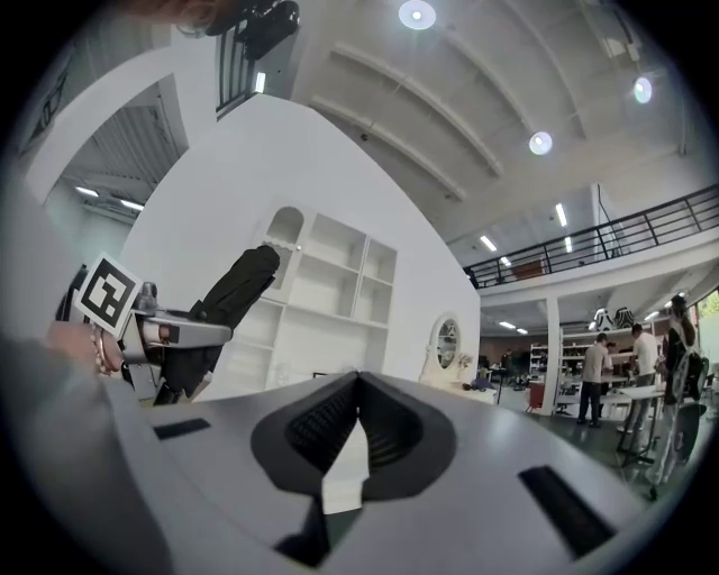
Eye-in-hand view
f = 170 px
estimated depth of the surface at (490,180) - 3.9 metres
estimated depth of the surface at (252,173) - 1.0 metres
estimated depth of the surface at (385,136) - 3.5 metres
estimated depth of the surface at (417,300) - 1.6 metres
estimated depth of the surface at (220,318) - 0.2 metres
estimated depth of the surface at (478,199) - 4.5 metres
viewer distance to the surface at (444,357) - 1.8 metres
